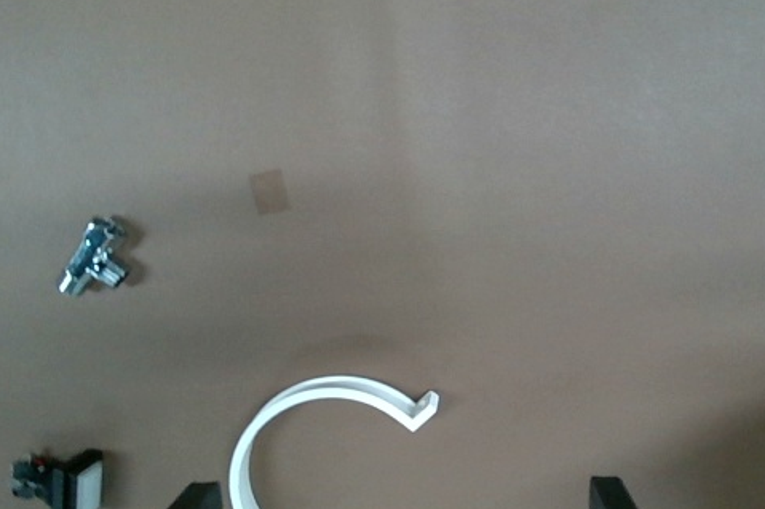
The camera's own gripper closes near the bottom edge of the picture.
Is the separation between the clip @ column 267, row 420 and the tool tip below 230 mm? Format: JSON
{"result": false}
